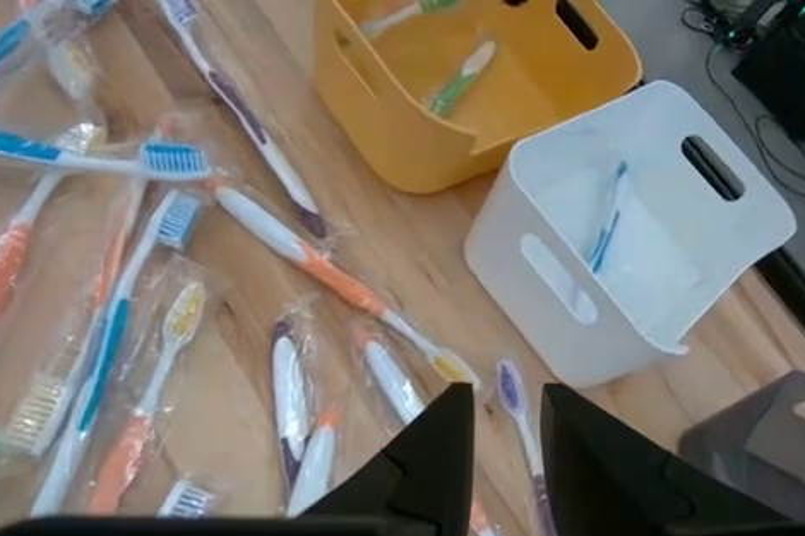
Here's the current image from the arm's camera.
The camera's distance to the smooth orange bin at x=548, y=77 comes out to 44 centimetres.
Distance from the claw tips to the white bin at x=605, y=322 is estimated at 18 centimetres.
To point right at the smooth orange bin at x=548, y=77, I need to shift 6 centimetres to the right and 7 centimetres up.
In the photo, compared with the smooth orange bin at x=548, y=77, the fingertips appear lower.
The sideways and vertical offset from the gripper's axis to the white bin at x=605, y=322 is 6 centimetres to the right and 5 centimetres down.
